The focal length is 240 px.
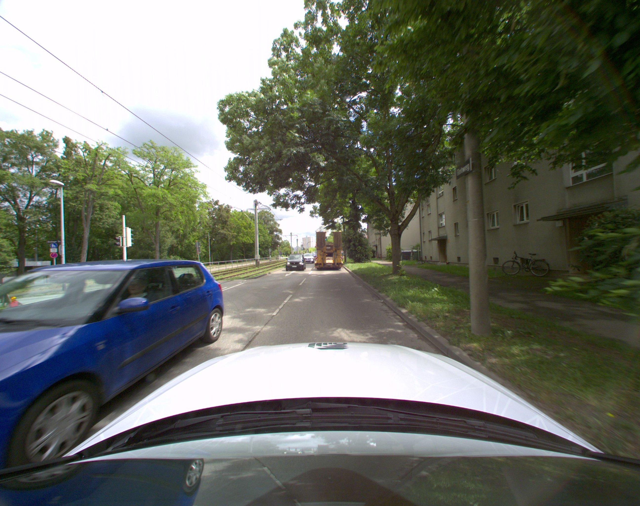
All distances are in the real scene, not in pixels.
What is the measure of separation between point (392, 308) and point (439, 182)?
327cm

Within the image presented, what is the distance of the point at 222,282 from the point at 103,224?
33.7 m

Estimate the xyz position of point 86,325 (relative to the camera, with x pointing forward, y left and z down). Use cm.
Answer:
(217, 216, 66)

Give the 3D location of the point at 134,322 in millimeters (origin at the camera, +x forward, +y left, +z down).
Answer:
(2500, 1981, 733)

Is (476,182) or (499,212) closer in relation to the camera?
(476,182)

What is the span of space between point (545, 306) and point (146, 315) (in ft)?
24.7

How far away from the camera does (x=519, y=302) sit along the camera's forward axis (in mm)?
5971

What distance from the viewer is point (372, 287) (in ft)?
31.9

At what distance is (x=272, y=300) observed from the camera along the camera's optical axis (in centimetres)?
802

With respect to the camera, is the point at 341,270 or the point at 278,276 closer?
the point at 278,276

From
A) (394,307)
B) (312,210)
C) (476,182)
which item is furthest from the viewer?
(312,210)

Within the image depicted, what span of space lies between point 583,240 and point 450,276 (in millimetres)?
11099

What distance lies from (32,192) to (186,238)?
683 inches

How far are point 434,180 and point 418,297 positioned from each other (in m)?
2.99

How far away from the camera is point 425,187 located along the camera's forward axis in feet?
18.8

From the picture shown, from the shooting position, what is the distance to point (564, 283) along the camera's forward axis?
6.98 feet

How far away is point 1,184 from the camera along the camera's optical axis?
2045 centimetres

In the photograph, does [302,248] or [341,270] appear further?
[302,248]

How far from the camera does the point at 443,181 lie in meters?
5.43

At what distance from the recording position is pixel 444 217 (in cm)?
2227

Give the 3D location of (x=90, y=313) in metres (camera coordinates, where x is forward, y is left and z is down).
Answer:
(2.25, 2.19, 0.58)

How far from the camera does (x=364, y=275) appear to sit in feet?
44.9

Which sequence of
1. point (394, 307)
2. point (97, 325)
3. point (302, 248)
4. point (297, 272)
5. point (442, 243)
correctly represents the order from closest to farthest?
point (97, 325) → point (394, 307) → point (297, 272) → point (442, 243) → point (302, 248)
